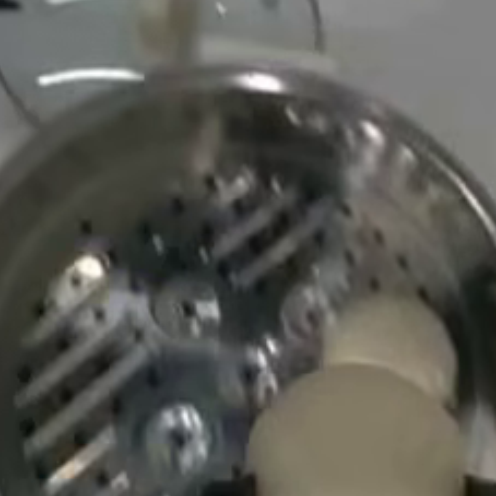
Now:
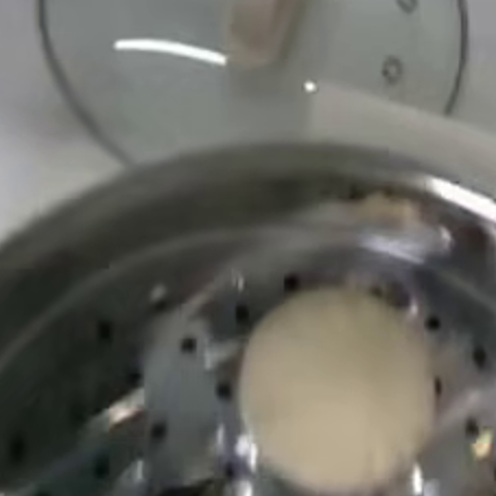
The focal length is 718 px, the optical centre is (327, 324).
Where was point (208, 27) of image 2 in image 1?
[121, 44]
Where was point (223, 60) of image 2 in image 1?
[137, 67]
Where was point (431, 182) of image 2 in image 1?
[283, 89]
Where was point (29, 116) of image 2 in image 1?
out of view
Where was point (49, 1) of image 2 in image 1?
out of view
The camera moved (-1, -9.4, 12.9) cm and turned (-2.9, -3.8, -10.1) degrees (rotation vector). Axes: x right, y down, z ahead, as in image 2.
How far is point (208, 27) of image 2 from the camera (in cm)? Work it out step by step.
In image 1: (121, 44)
Lens distortion: small
With the camera's turn undone = (121, 44) rotated by (2.9, 3.8, 10.1) degrees = (223, -22)
Shift in y = -22 − 27 = -49 px
Pixels from centre = -22 − 324 = -346 px
Depth = (focal length × move down − pixels from centre × move ahead) / shift = (718 × (-9.4) − (-346) × 12.9) / (-49) = (-6749.2 − (-4463.4)) / (-49) = -2285.8 / (-49) = 46.6 cm
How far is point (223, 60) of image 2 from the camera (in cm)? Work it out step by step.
In image 1: (137, 67)
Lens distortion: small
With the camera's turn undone = (137, 67) rotated by (2.9, 3.8, 10.1) degrees = (235, 3)
Shift in y = 3 − 60 = -57 px
Pixels from centre = 3 − 324 = -321 px
Depth = (focal length × move down − pixels from centre × move ahead) / shift = (718 × (-9.4) − (-321) × 12.9) / (-57) = (-6749.2 − (-4140.9)) / (-57) = -2608.3 / (-57) = 45.8 cm
